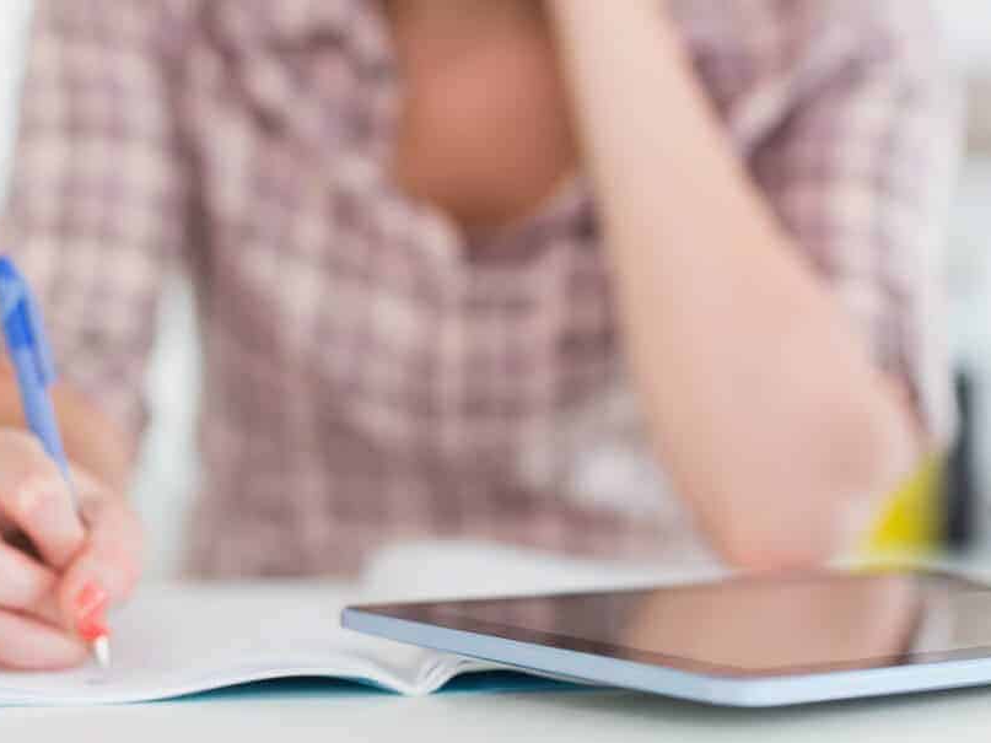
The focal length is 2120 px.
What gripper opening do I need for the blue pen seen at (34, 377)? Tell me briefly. About 1.2 cm across.
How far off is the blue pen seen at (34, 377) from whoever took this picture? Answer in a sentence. The blue pen seen at (34, 377) sits about 66.2 cm away.
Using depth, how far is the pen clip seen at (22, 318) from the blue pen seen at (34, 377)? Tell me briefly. Roughly 2.0 cm.
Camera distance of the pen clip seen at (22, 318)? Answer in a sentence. It's about 66.6 cm away.
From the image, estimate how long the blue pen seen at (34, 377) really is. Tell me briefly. around 13.2 cm
